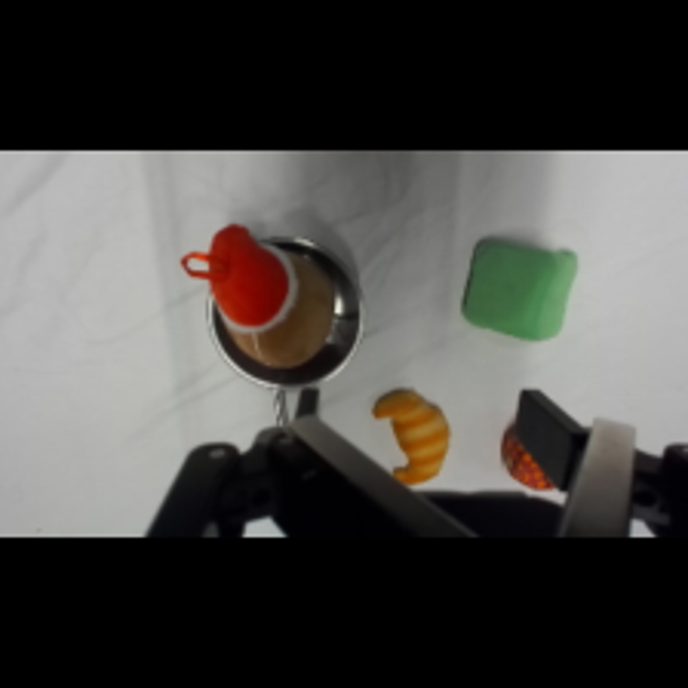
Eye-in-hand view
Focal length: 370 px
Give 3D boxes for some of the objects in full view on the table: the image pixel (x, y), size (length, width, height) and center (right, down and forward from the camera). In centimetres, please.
- green block: [520, 293], [8.6, 7.9, 4.7], [15.8, -4.9, 34.0] cm
- toy croissant: [422, 431], [10.6, 6.9, 2.2], [7.6, 9.8, 39.0] cm

